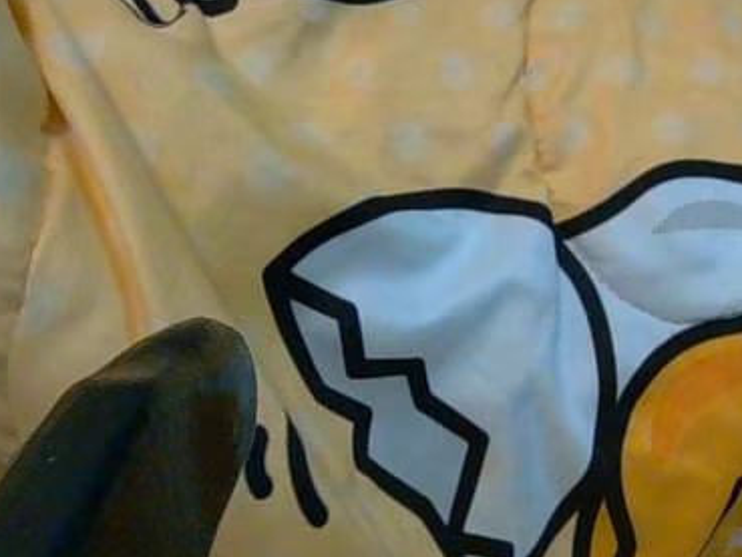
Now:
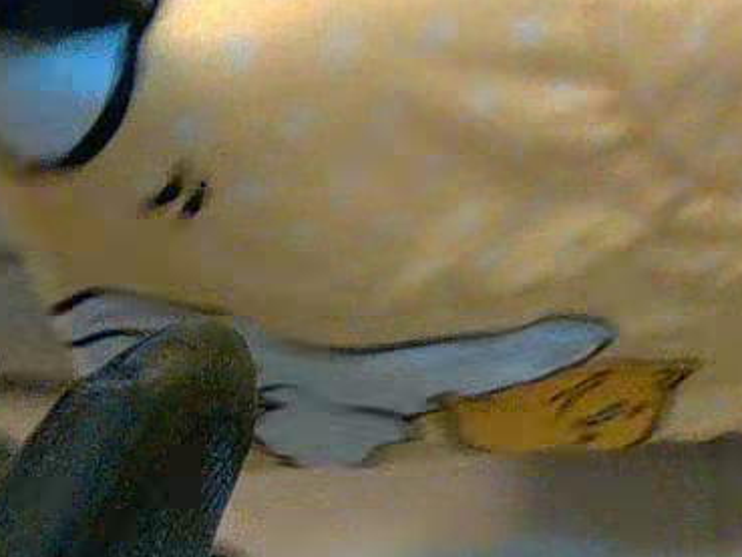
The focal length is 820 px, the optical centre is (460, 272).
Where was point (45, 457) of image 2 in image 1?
on the gripper
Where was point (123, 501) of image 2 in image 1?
on the gripper
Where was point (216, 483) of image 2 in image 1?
on the gripper
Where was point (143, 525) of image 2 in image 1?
on the gripper
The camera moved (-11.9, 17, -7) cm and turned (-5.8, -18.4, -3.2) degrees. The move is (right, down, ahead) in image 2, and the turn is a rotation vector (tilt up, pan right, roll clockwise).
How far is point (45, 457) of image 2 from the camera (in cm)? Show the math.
Same point in image 1: it moves with the camera, so can't triangulate
Estimated depth ~ 6.7 cm
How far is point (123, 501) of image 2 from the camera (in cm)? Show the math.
Same point in image 1: it moves with the camera, so can't triangulate
Estimated depth ~ 6.7 cm
